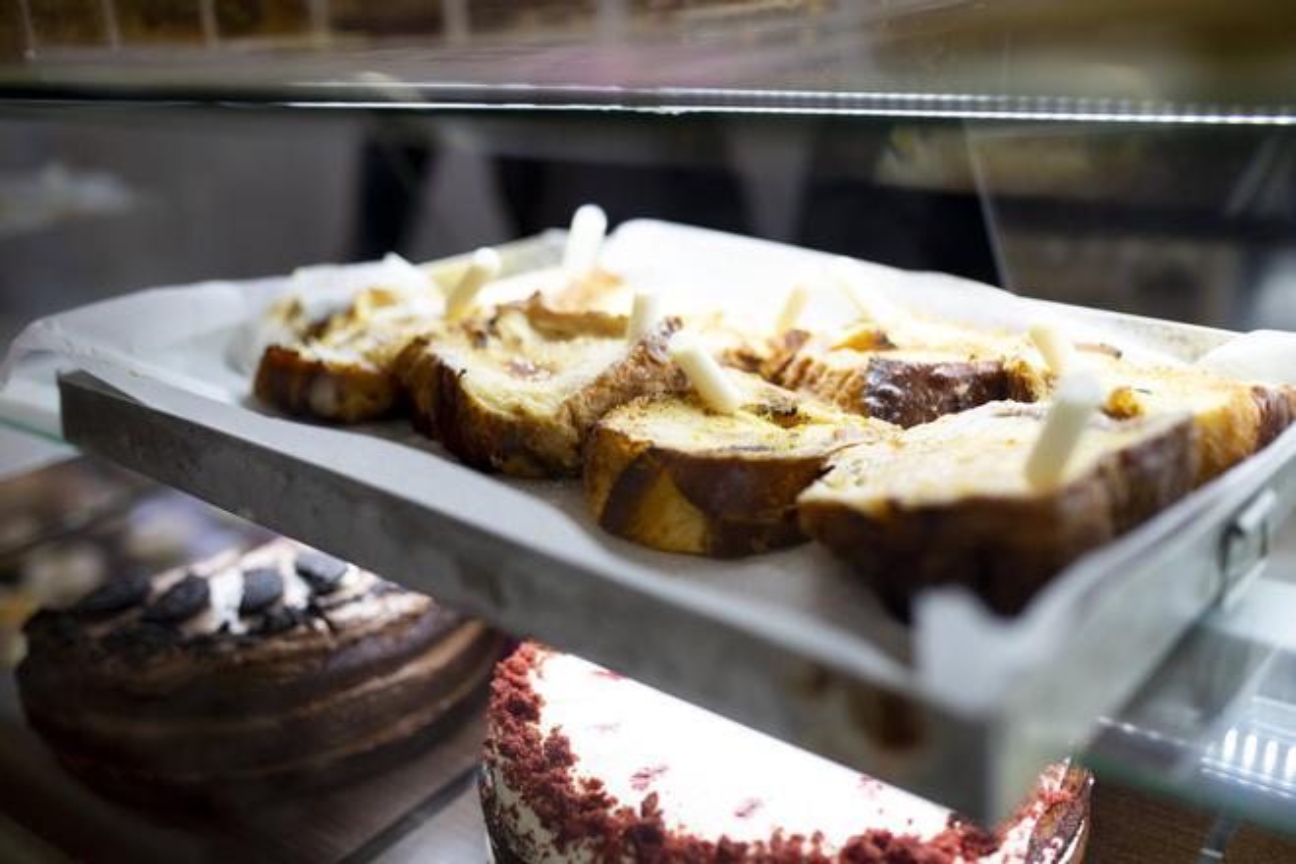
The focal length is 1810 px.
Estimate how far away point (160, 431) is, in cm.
66.7
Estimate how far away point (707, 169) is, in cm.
93.3
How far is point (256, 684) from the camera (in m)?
0.818
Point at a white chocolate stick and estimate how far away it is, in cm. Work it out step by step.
Position in the image: (1063, 429)
Edge pixels: (1035, 487), (1088, 372)
Span in the image = √((1088 - 1035)² + (487 - 372)²) = 127 px
Actual span ≈ 3.6 cm
Distance from the camera = focal length × actual span / span in the image = 1810 × 3.6 / 127 = 51.3 cm
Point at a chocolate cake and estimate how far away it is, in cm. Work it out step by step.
Position in the image: (246, 678)
Edge pixels: (22, 694), (497, 654)
Span in the image = √((497 - 22)² + (694 - 654)²) = 477 px
Actual span ≈ 21.8 cm
Distance from the camera = focal length × actual span / span in the image = 1810 × 21.8 / 477 = 82.7 cm
